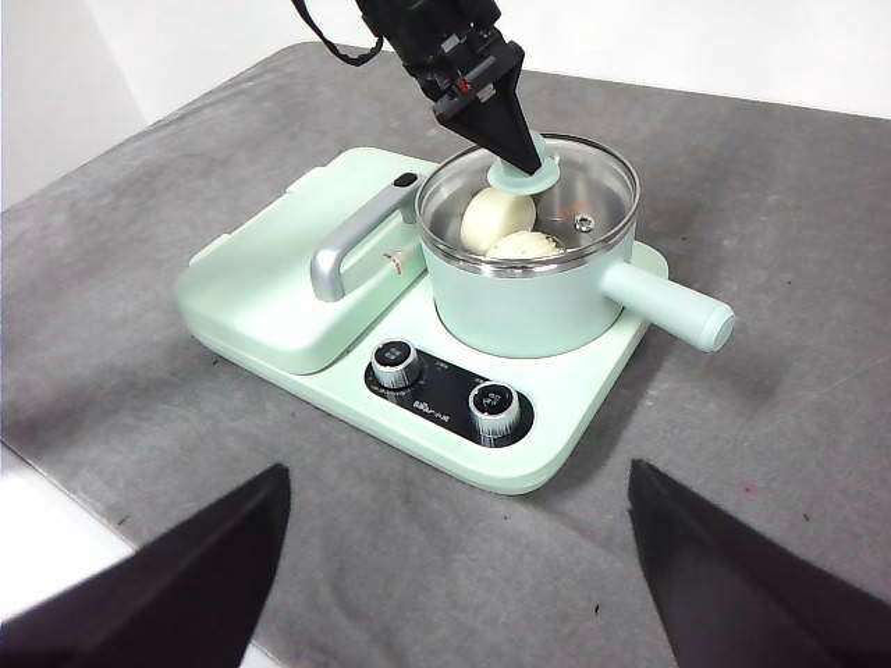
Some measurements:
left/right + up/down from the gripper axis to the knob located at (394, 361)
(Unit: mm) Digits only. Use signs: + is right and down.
(-44, 107)
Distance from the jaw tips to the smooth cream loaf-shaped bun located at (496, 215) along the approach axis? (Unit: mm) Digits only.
359
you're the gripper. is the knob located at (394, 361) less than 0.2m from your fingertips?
No
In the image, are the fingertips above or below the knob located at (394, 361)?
Below
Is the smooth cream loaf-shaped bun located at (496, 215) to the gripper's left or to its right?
right
